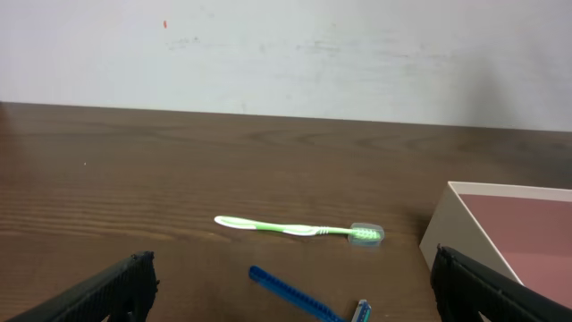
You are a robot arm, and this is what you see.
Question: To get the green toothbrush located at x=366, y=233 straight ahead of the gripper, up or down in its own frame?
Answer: down

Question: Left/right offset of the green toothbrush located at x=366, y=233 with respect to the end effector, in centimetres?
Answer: right 8.6

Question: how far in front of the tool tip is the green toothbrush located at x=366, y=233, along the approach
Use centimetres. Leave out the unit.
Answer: 17.8

